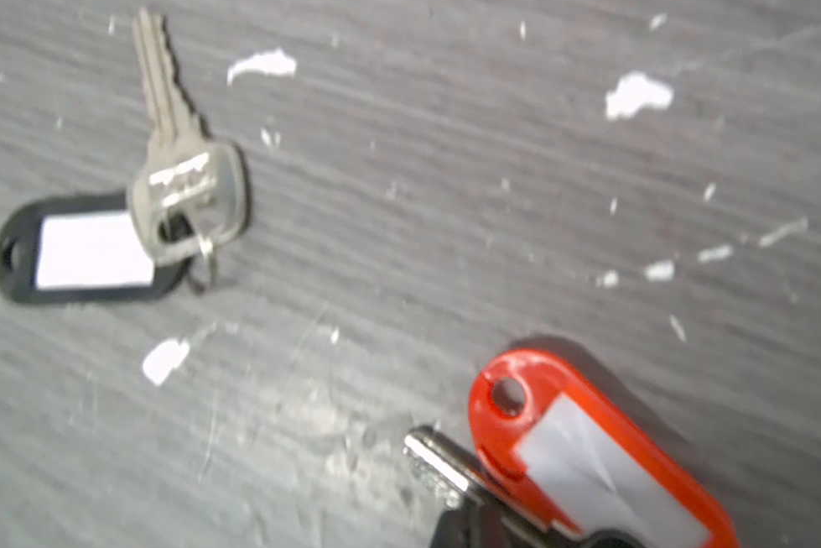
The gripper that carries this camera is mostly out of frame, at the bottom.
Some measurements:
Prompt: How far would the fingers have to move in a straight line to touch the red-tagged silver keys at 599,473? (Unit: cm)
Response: The red-tagged silver keys at 599,473 is 2.5 cm away.

